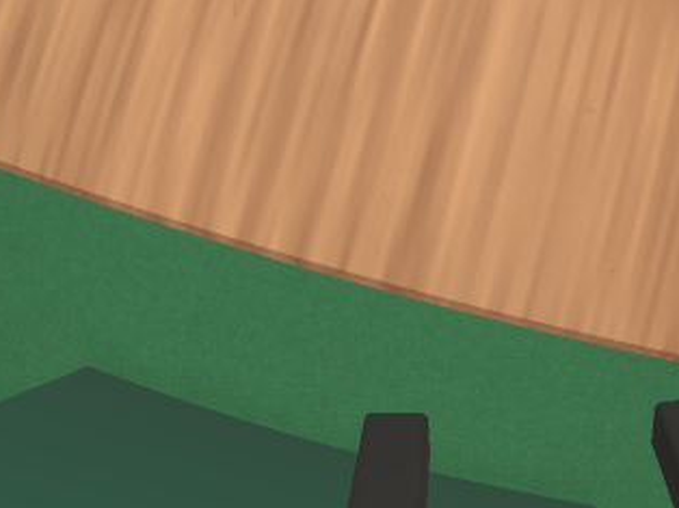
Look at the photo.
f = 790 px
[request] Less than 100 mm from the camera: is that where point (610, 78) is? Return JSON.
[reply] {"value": false}
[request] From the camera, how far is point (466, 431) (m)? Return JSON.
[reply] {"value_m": 1.062}
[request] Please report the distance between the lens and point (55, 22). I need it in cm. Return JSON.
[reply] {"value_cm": 17.5}
